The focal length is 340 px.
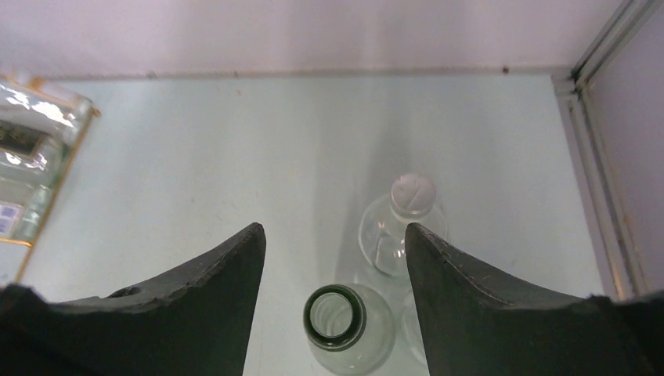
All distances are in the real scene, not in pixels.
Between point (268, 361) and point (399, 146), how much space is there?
35.9 cm

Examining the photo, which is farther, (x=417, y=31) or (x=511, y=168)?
(x=417, y=31)

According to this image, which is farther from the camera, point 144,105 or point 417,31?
point 144,105

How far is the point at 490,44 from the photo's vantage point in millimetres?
551

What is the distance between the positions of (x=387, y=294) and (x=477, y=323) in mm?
391

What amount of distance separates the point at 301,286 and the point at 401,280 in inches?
5.35

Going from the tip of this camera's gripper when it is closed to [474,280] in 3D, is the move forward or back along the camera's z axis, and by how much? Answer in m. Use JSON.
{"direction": "back", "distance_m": 0.068}

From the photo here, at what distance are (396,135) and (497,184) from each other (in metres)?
0.17

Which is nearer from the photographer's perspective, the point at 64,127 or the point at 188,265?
the point at 188,265

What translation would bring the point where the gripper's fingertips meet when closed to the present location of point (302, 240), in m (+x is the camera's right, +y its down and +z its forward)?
(-0.046, 0.056, 0.338)

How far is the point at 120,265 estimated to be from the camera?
0.50 metres

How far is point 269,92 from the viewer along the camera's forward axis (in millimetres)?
611

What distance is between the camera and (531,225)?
0.46 meters

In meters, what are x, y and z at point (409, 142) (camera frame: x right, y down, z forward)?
(0.120, -0.074, 0.540)

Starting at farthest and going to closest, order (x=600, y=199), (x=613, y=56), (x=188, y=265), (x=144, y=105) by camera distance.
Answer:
(x=144, y=105)
(x=613, y=56)
(x=600, y=199)
(x=188, y=265)

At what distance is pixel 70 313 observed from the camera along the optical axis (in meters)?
0.04

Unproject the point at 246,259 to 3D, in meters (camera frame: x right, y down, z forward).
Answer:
(-0.032, 0.025, 0.120)

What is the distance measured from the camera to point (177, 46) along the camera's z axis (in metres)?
0.60

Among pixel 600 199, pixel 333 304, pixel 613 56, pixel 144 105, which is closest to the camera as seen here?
pixel 333 304

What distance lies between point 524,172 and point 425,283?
46.4 centimetres

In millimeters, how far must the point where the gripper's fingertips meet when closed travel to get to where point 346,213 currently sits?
350

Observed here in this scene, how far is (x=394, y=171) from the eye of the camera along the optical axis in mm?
522

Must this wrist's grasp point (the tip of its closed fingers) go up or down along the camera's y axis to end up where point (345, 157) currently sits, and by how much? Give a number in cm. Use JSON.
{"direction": "up", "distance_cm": 6.8}

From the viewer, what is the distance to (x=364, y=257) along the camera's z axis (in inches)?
18.47

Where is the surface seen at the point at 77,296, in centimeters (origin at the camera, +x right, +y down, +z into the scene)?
(-37.6, 15.7, 48.5)

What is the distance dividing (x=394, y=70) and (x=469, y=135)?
18.1cm

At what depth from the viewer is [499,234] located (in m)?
0.46
